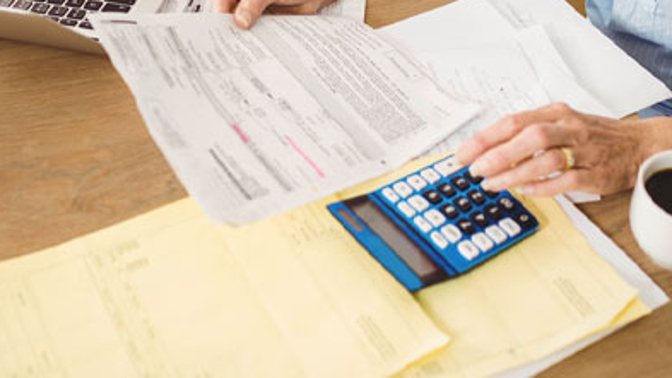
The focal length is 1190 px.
Input: Please work out how wide the calculator located at (435, 223) is.
Output: 90 millimeters
Input: Would you mind estimating how wide the document held in hand located at (277, 106) is?
Output: 169 millimeters
Input: Estimate the physical length of the calculator located at (435, 223) from the picture.
Output: 145 millimeters
Input: Please estimate how far the document held in hand located at (277, 106) lies from the calculator located at (435, 223).
Output: 174 millimeters
